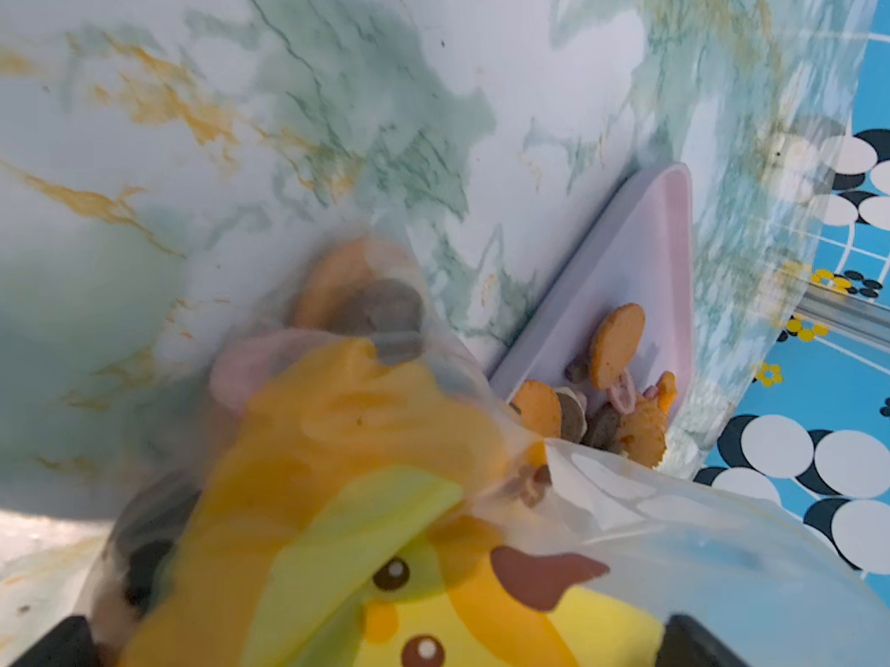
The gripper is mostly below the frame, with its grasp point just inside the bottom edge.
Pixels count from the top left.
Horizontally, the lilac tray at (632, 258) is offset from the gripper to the right.
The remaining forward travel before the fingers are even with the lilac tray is 8.1 inches.
